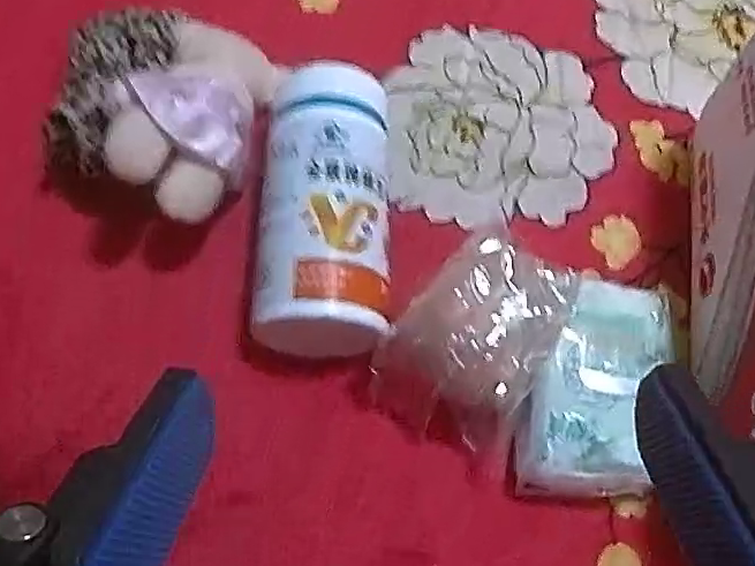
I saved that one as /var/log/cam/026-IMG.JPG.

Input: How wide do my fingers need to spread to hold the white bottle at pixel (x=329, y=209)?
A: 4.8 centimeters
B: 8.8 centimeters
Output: A
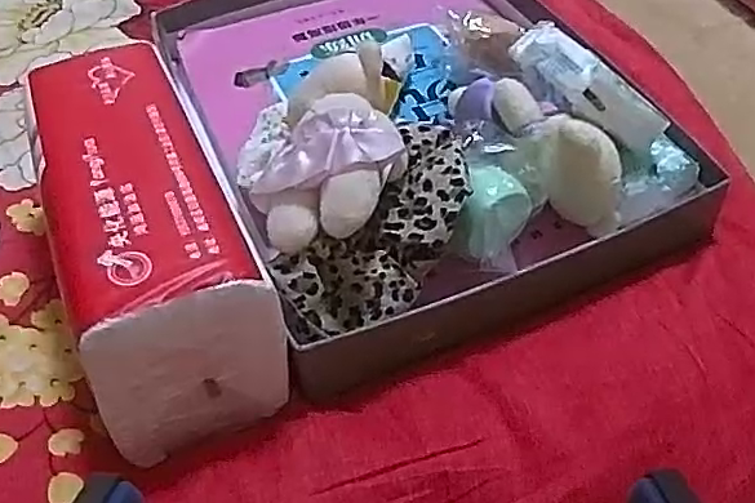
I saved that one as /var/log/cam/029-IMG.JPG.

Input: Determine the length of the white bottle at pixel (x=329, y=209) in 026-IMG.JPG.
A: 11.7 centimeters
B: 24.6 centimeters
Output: A
